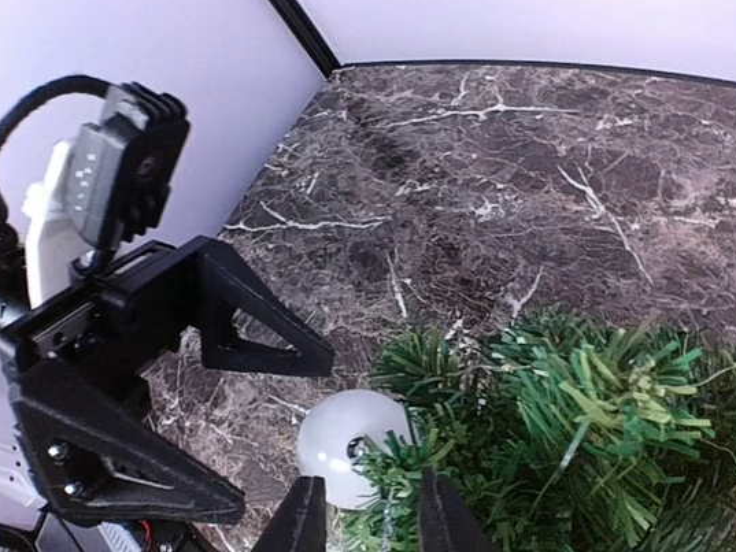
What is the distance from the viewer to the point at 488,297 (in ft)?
1.434

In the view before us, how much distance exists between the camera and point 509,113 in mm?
538

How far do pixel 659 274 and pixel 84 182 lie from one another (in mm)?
421

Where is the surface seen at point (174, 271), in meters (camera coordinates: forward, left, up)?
(0.194, 0.085, 0.001)

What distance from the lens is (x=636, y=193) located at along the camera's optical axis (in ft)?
1.339

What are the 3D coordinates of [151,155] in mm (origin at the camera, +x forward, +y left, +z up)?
(141, 72, 39)

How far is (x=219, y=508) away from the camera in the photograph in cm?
12.9

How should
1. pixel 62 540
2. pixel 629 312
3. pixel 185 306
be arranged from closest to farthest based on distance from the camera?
pixel 185 306, pixel 629 312, pixel 62 540

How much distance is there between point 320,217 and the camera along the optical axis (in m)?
0.606

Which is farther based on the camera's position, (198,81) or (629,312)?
(198,81)

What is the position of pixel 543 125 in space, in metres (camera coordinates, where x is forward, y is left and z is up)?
(0.505, -0.206, 0.175)

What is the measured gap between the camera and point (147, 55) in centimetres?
57.5

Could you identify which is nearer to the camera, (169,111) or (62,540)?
(169,111)

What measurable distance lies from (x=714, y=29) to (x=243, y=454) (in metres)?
0.716

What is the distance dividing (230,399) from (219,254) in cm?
36.2

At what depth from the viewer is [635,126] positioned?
1.452 ft

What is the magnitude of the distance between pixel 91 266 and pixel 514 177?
43.4 cm

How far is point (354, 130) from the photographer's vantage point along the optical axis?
0.663 m

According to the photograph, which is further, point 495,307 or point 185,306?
point 495,307

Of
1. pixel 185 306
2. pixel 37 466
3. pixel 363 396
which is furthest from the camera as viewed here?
pixel 185 306

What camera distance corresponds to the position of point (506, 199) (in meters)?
0.480

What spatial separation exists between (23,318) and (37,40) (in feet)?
1.753

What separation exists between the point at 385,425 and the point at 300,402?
332 millimetres
